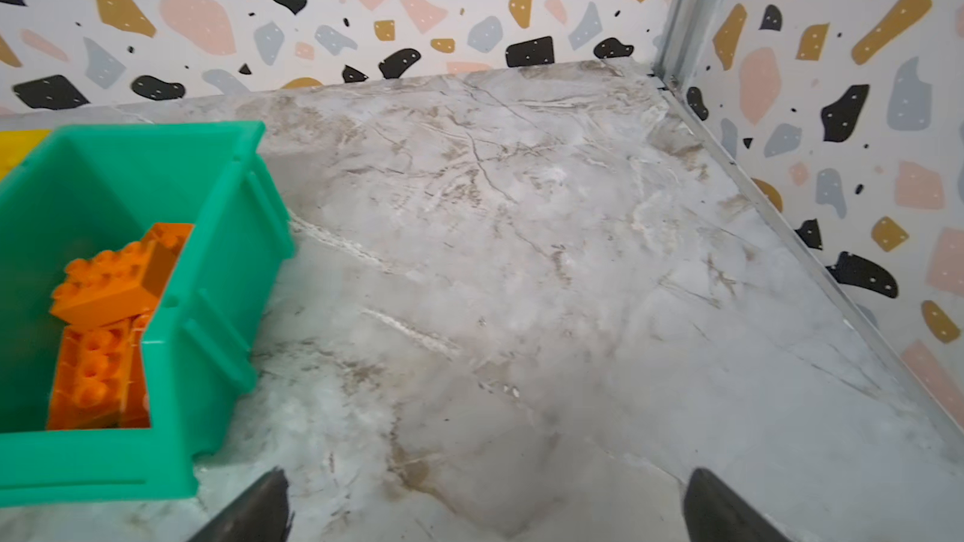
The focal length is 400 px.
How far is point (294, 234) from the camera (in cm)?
29.4
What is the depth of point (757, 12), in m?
0.38
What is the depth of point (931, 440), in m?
0.21
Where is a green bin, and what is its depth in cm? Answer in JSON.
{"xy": [101, 182], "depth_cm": 24.8}
